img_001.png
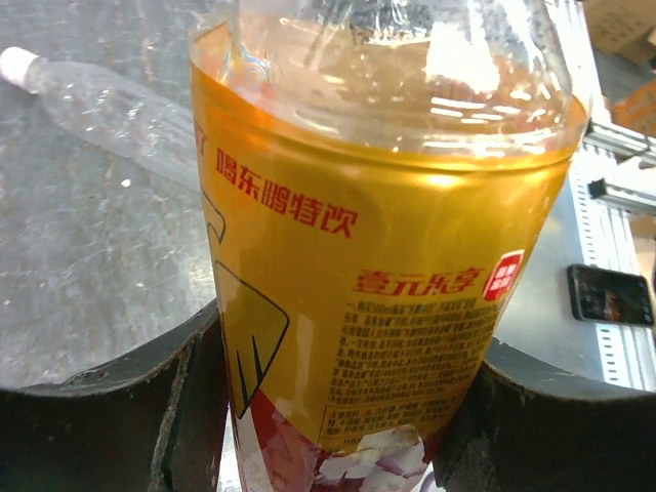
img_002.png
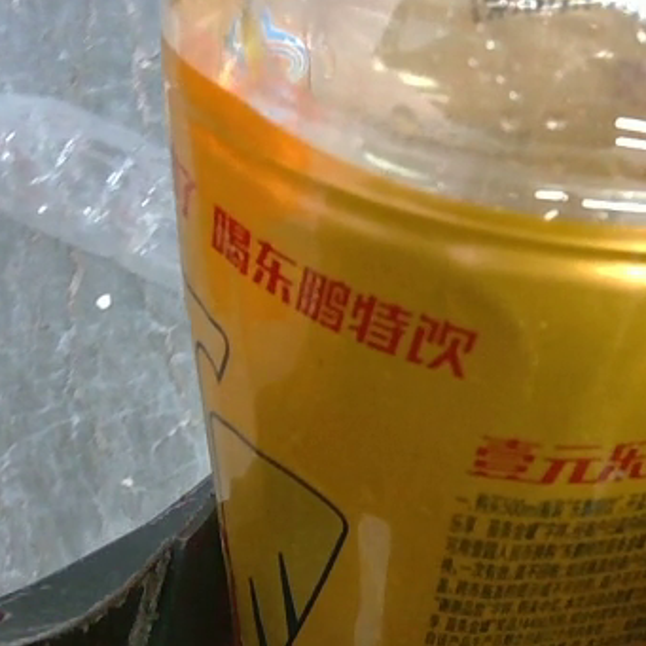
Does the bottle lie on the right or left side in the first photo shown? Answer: left
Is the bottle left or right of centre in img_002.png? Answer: left
